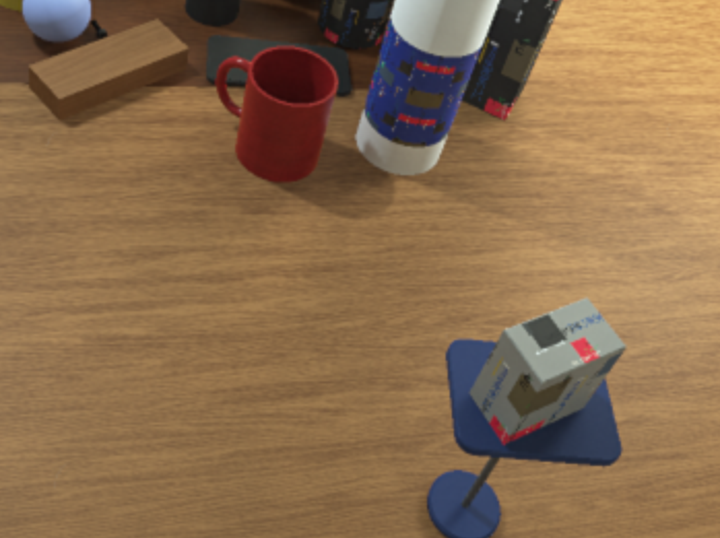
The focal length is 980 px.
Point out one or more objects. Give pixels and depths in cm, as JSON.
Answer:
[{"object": "box", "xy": [545, 370], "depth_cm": 56.5}, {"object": "block", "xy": [108, 69], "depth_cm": 93.3}]

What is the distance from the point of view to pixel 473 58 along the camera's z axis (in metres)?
0.873

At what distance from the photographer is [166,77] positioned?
3.226ft

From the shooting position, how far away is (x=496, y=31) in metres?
0.980

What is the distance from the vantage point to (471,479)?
77.2 cm

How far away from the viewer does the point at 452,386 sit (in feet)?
2.075

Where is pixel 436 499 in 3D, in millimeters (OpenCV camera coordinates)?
(56, 170, 755)

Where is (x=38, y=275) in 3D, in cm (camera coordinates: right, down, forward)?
(-26.5, 0.5, 80.8)

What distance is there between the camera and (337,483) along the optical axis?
2.476 feet

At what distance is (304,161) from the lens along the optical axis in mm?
917

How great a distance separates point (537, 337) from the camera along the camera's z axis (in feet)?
1.898
